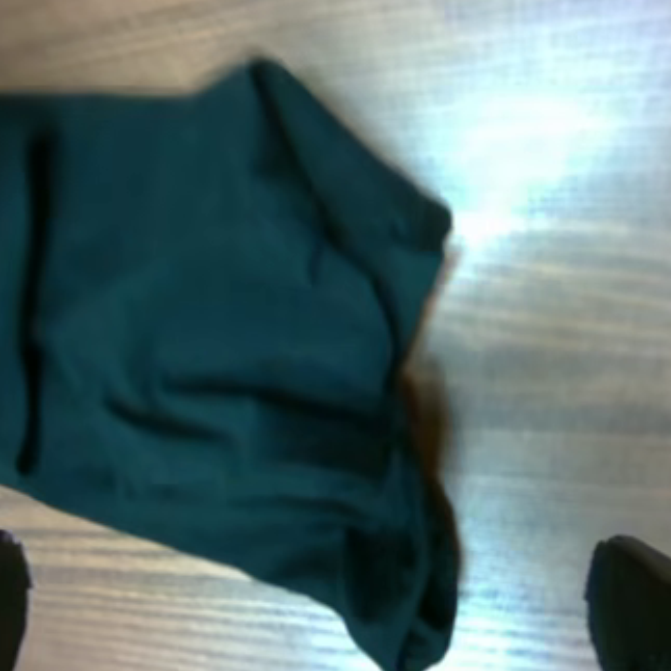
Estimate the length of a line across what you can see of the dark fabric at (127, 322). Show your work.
Actual size ≈ 24.7 cm
Opposite edges: (45, 501), (245, 67)
Size in the image = √((245 − 45)² + (501 − 67)²) = 478 px
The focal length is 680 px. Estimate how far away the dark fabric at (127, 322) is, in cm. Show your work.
Depth = focal length × actual size / size in the image = 680 × 24.7 / 478 = 35.1 cm
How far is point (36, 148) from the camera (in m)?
0.336
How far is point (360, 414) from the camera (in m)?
0.296
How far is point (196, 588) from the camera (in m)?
0.346
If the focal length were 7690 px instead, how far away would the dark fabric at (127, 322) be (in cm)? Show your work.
Depth = focal length × actual size / size in the image = 7690 × 24.7 / 478 = 397.4 cm
